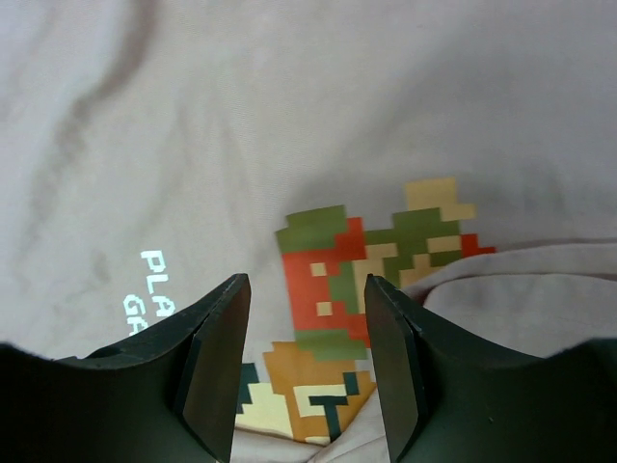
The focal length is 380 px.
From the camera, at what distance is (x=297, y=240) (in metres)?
0.189

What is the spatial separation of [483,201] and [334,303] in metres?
0.085

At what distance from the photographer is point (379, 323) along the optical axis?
0.117 m

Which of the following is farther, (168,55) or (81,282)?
(81,282)

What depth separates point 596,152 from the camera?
0.494 feet

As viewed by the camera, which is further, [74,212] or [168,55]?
[74,212]

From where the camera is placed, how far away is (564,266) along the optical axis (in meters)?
0.163

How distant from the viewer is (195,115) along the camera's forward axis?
18.7 cm

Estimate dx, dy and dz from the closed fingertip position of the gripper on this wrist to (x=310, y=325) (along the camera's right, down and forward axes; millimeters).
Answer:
(3, 29, 49)

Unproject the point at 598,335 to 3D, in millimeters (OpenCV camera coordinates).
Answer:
(130, 47, 166)

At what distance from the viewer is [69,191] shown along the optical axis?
0.706 ft

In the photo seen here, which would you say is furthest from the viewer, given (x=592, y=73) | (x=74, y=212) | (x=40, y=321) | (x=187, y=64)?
(x=40, y=321)

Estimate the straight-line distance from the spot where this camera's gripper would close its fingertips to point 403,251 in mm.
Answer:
55

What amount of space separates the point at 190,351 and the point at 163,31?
164mm

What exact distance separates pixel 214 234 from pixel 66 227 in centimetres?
9.6

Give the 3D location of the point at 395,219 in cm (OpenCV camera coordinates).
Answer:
(4.2, -0.5, 17.5)

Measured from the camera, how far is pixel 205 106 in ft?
0.605

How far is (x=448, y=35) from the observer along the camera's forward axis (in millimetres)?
153

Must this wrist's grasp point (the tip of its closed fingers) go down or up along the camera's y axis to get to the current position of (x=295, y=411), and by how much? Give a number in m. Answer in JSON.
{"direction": "down", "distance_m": 0.081}

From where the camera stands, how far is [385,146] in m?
0.169

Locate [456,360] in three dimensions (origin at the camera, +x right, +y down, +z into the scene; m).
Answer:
(0.025, 0.022, 0.063)

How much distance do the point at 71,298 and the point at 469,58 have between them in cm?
25.3

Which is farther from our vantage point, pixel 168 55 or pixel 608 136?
pixel 168 55

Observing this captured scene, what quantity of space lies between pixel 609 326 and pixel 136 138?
241 mm

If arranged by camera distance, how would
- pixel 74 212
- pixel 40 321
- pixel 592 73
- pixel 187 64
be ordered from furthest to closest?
pixel 40 321
pixel 74 212
pixel 187 64
pixel 592 73

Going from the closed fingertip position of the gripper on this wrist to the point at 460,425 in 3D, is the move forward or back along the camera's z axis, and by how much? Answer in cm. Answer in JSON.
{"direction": "back", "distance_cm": 9.1}

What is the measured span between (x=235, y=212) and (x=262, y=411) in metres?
0.116
